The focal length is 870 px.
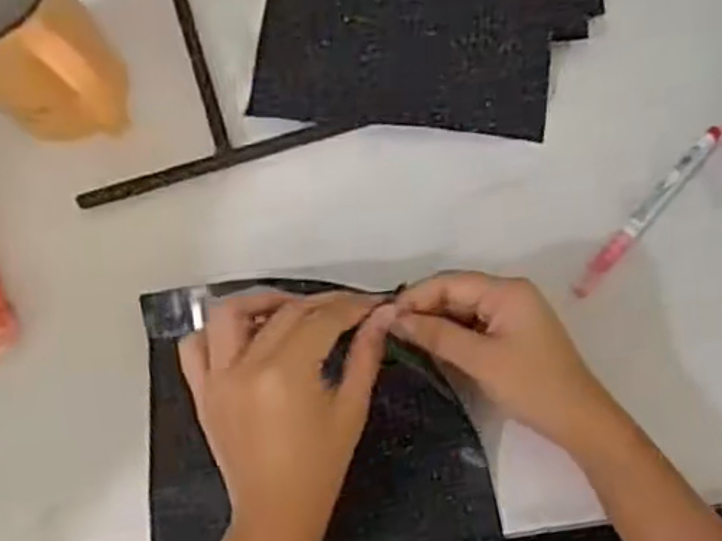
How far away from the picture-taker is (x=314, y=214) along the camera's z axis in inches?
21.80

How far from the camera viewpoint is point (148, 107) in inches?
24.15

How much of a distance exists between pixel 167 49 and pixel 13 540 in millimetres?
318

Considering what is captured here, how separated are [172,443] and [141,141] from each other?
19.6 centimetres

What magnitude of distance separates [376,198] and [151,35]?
19.5 cm

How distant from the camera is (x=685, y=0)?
562 mm

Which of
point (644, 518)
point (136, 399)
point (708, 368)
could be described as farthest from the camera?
point (136, 399)

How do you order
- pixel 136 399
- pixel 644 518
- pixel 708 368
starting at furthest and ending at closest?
1. pixel 136 399
2. pixel 708 368
3. pixel 644 518

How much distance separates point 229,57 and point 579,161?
237 mm

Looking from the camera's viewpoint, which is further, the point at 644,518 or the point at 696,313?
the point at 696,313

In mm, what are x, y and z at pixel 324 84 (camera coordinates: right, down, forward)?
(-17, -116, 591)

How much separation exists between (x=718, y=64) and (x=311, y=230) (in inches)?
10.89

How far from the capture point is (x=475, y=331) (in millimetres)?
449

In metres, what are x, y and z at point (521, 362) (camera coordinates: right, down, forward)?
(0.083, 0.047, 0.439)

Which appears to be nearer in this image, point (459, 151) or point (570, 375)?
point (570, 375)

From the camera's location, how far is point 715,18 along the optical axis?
0.552m

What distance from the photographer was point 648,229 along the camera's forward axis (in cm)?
50.8

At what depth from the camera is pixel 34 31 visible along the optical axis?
21.10 inches

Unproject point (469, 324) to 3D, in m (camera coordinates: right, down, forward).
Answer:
(0.058, 0.029, 0.452)

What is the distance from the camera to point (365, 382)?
1.435 ft

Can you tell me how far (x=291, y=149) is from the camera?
57.1cm

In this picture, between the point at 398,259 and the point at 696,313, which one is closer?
the point at 696,313

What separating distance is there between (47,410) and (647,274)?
35.6cm
